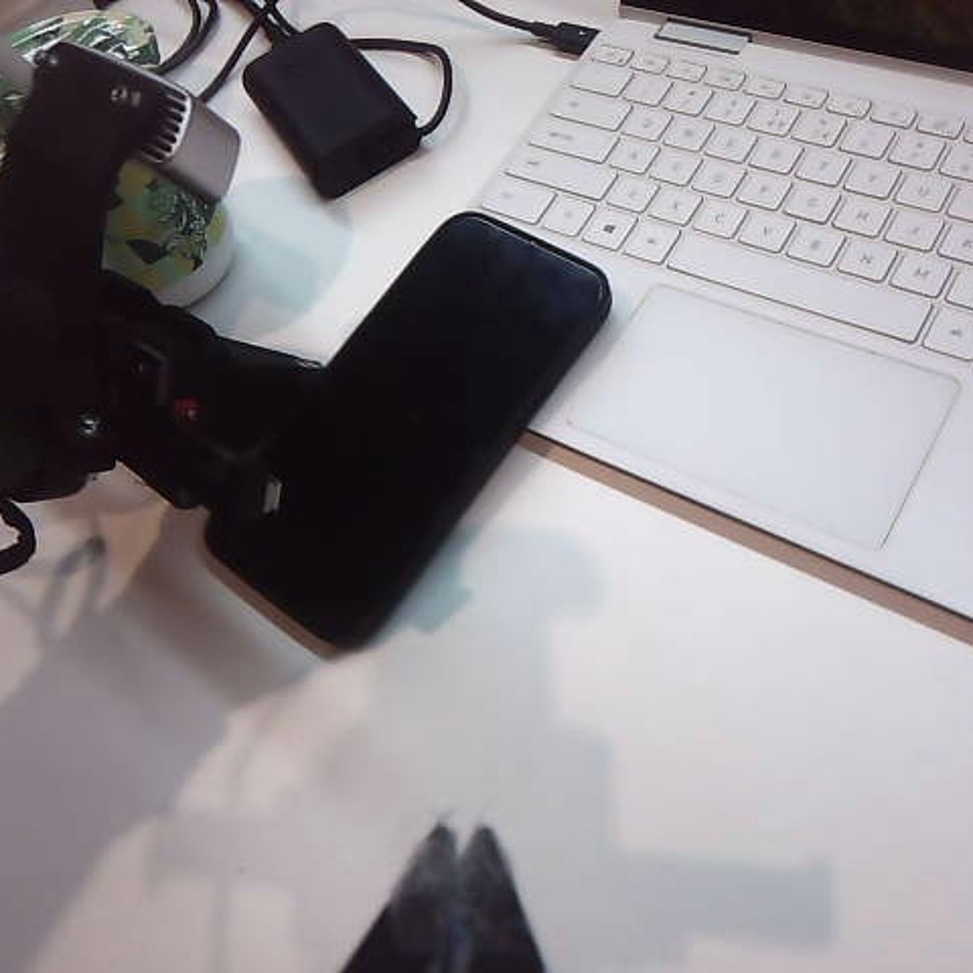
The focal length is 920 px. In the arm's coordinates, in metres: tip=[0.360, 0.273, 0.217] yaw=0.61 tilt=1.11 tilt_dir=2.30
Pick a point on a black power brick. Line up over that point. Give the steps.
Black power brick: pixel (333, 106)
Spot straight below the gripper: below the image
Gap right in the image ~ -0.128 m
Gap up in the image ~ 0.342 m
Image right, in the arm's axes = (cos(yaw), sin(yaw)) = (cos(0.61), sin(0.61)) = (0.820, 0.573)
Image up, in the arm's axes = (-sin(yaw), cos(yaw)) = (-0.573, 0.820)
Move = gap right * image right + gap up * image up = -0.128 * (0.820, 0.573) + 0.342 * (-0.573, 0.820) = (-0.301, 0.207) m
New position = tip + move = (0.360, 0.273) + (-0.301, 0.207) = (0.059, 0.480) m
Length of the move = sqrt((-0.301)**2 + 0.207**2) = 0.365 m
Already lined up (within 0.02 m)? 0.365 >= 0.02, so no
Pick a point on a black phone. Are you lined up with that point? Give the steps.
Black phone: pixel (432, 396)
Spot straight below the gripper: below the image
Gap right in the image ~ -0.072 m
Gap up in the image ~ 0.181 m
Image right, in the arm's axes = (cos(yaw), sin(yaw)) = (cos(0.61), sin(0.61)) = (0.820, 0.573)
Image up, in the arm's axes = (-sin(yaw), cos(yaw)) = (-0.573, 0.820)
Move = gap right * image right + gap up * image up = -0.072 * (0.820, 0.573) + 0.181 * (-0.573, 0.820) = (-0.163, 0.107) m
New position = tip + move = (0.360, 0.273) + (-0.163, 0.107) = (0.197, 0.380) m
Length of the move = sqrt((-0.163)**2 + 0.107**2) = 0.195 m
Lined up (within 0.02 m)? 0.195 >= 0.02, so no
